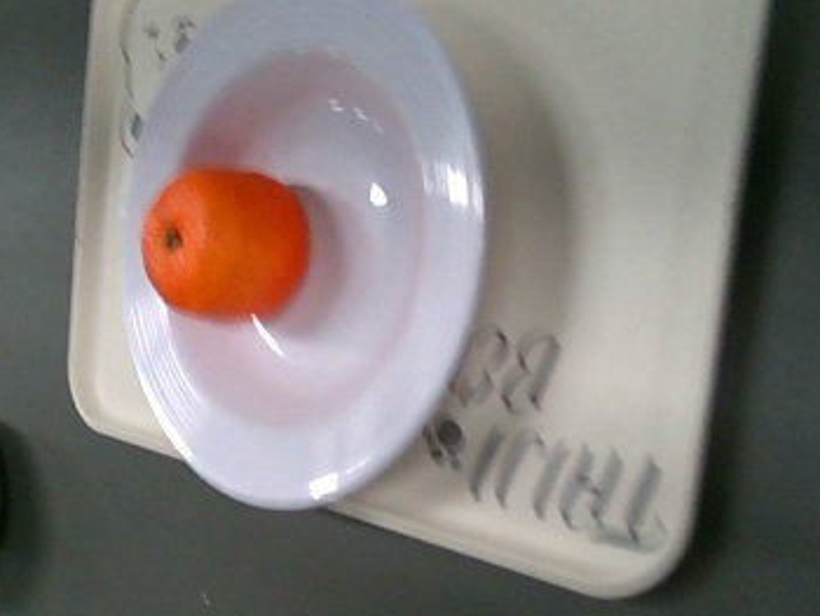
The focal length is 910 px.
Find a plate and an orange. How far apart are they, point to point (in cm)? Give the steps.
Plate: pixel (322, 85), depth ≈ 40.4 cm
Orange: pixel (228, 230), depth ≈ 38.0 cm
Gap across the image ≈ 7.9 cm
Depth gap = 40.4 - 38.0 = 2.4 cm
Straight-line distance = √(gap across the image² + depth gap²) = √(7.9² + 2.4²) = 8.3 cm
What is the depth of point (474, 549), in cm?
35.4
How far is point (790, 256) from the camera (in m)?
0.28
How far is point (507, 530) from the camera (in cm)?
34.9
